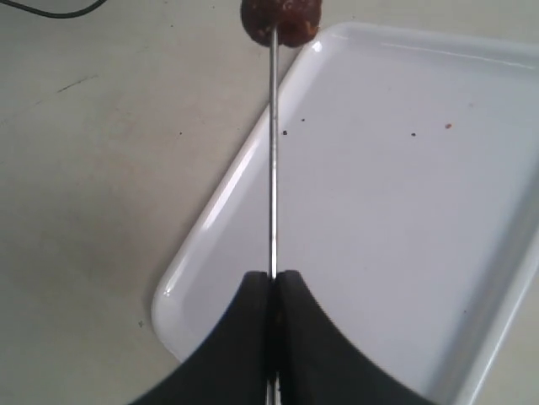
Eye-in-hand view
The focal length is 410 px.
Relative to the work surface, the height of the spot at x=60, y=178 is 0 cm.
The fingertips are 12 cm off the work surface.
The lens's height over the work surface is 23 cm.
